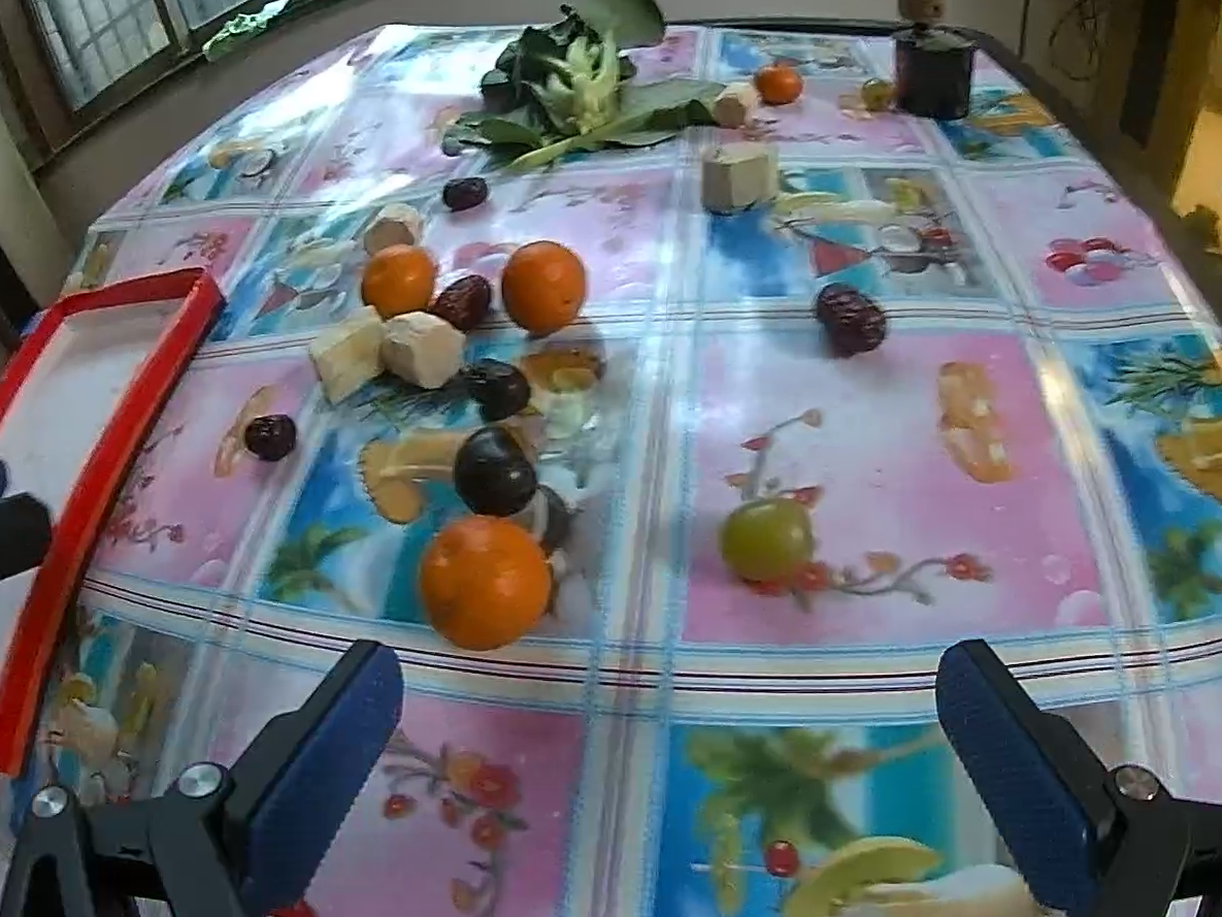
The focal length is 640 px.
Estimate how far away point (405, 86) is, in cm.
40.7
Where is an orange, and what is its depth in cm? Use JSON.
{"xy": [482, 581], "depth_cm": 14.6}
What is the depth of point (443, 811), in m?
0.137
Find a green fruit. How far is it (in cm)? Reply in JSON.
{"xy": [768, 538], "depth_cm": 15.7}
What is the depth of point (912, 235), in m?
0.256
